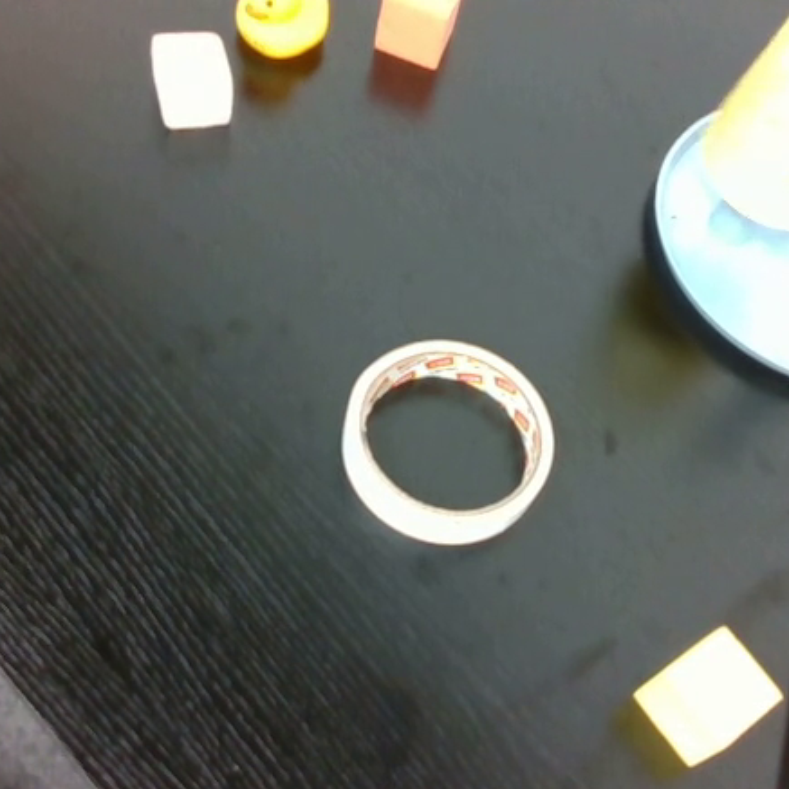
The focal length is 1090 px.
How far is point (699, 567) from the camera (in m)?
0.490
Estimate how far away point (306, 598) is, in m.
0.442
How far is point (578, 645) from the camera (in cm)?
45.9
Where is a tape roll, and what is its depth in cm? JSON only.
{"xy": [448, 441], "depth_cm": 49.6}
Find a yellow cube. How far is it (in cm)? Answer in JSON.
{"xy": [706, 696], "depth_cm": 42.3}
